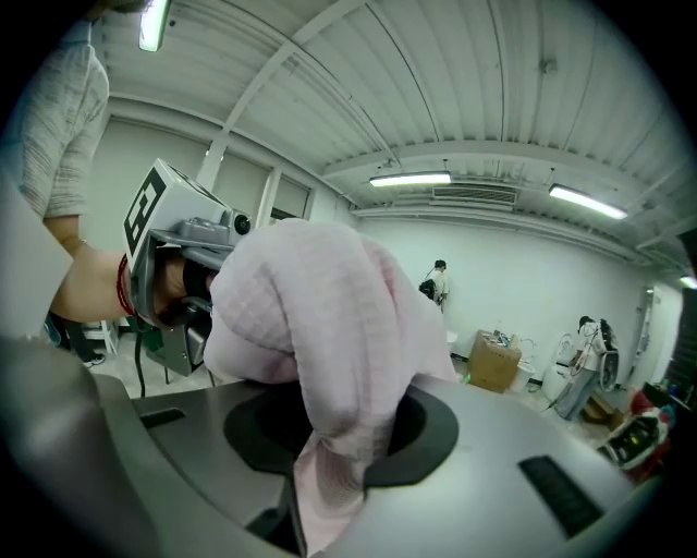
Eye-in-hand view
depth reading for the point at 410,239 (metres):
3.24
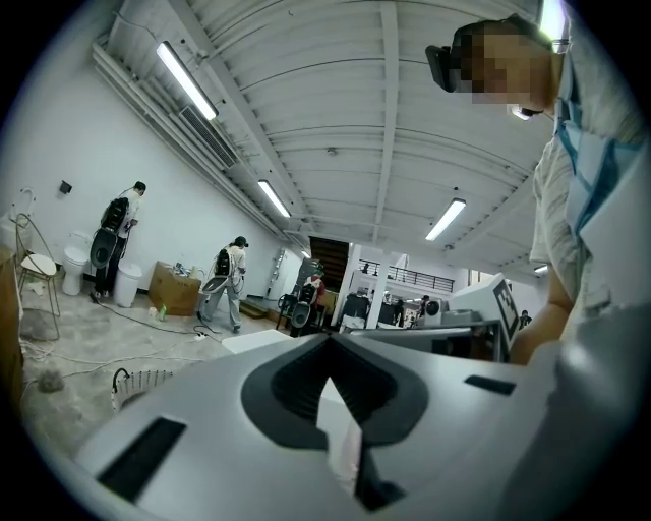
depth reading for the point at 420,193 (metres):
2.09
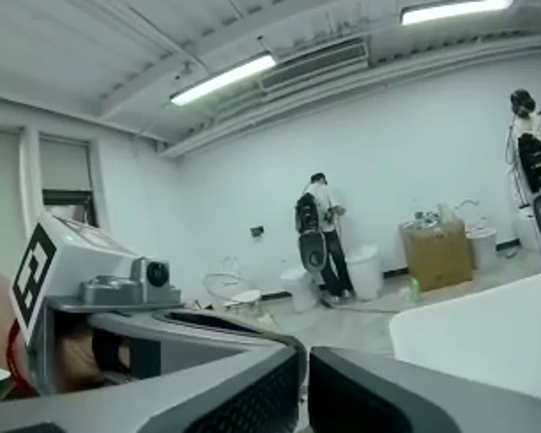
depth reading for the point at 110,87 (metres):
2.58
